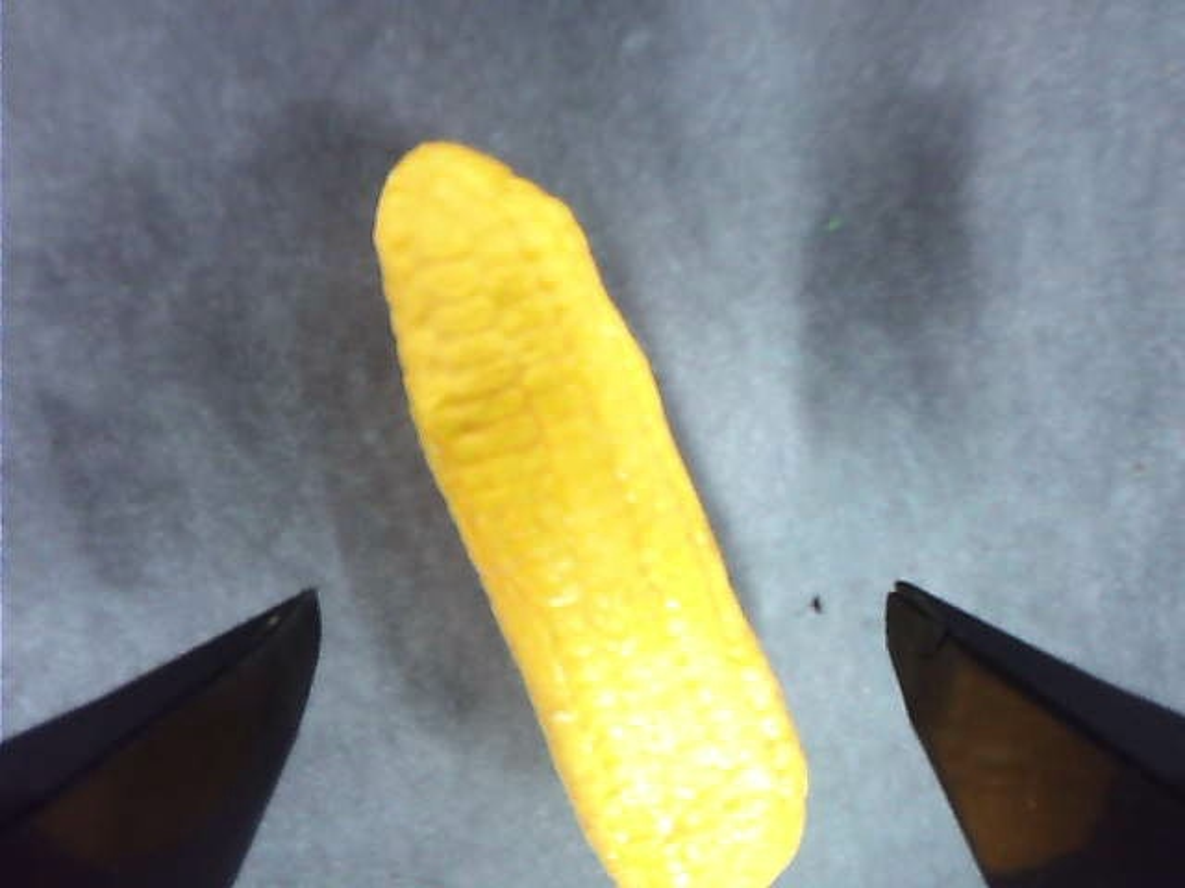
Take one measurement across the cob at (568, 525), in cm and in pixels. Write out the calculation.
True size ≈ 3.8 cm
Opposite edges: (475, 564), (689, 477)
Size in pixels = √((689 - 475)² + (564 - 477)²) = 231 px
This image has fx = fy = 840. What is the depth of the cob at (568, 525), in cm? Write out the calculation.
Distance = focal length × true size / size in pixels = 840 × 3.8 / 231 = 13.8 cm
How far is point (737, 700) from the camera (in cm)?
13.8
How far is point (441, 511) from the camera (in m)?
0.164
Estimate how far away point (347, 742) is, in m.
0.170
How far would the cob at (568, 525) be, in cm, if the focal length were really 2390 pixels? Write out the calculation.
Distance = focal length × true size / size in pixels = 2390 × 3.8 / 231 = 39.3 cm
